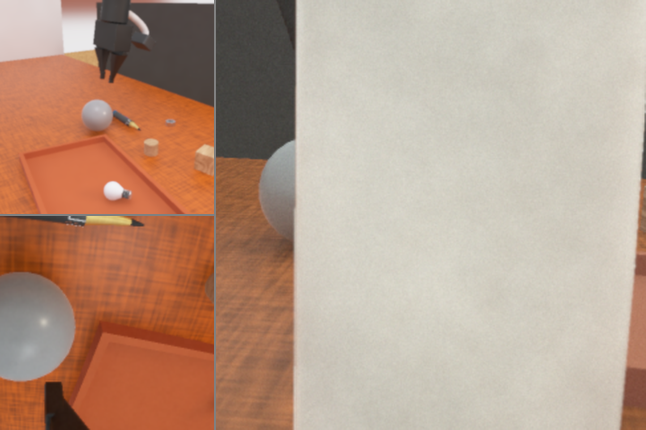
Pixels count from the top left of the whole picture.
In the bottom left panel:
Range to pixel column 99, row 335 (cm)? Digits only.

20.2

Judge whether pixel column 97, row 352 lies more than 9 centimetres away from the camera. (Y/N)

Y

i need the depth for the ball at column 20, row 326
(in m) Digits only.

0.129

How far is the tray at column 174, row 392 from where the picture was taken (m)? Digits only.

0.267

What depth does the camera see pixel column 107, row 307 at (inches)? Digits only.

8.0

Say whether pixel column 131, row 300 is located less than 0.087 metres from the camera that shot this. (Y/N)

N

